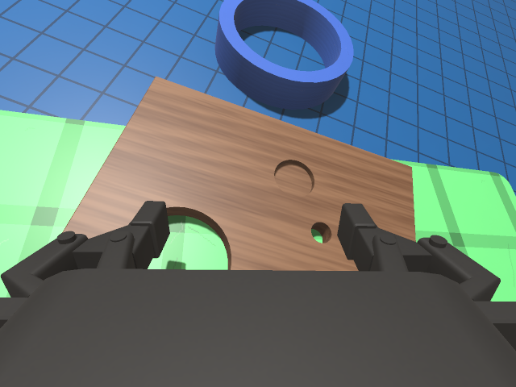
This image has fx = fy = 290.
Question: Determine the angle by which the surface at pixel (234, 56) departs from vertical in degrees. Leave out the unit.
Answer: 1

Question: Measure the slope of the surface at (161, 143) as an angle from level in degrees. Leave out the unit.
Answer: 0

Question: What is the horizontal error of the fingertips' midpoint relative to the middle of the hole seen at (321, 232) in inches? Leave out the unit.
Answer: 1.7

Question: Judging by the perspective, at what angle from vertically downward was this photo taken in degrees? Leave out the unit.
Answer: 30

